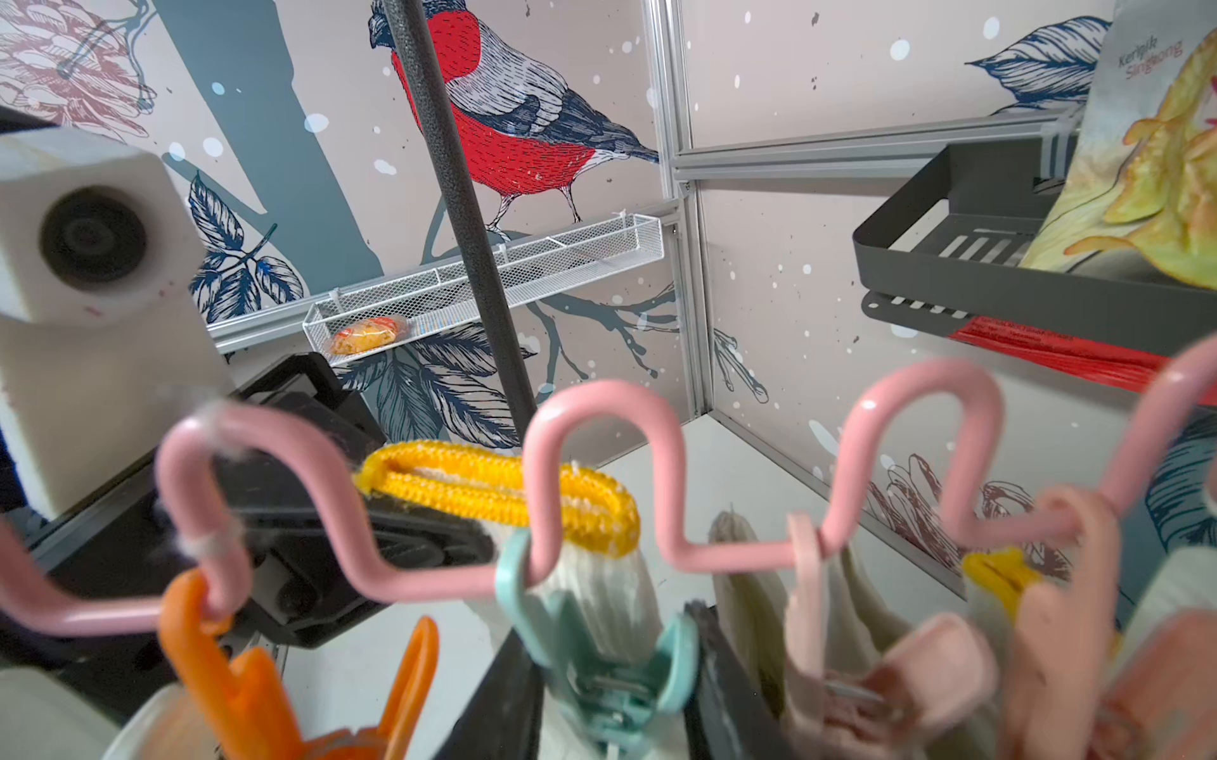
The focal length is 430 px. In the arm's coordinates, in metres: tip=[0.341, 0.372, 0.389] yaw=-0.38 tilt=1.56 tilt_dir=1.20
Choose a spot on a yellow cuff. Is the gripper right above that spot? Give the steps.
Yellow cuff: pixel (500, 494)
Spot straight below the gripper: (613, 619)
Offset right in the picture ≈ -0.023 m
Offset up in the picture ≈ 0.015 m
Picture right, in the arm's axes = (cos(yaw), sin(yaw)) = (cos(-0.38), sin(-0.38)) = (0.929, -0.371)
Picture up, in the arm's axes = (-sin(yaw), cos(yaw)) = (0.371, 0.929)
Move = offset right × picture right + offset up × picture up = -0.023 × (0.929, -0.371) + 0.015 × (0.371, 0.929) = (-0.016, 0.022) m
Target = tip + move = (0.341, 0.372) + (-0.016, 0.022) = (0.325, 0.394) m
Length of the move = √((-0.016)² + 0.022²) = 0.027 m
Lined up (within 0.02 m)? 0.027 ≥ 0.02, so no
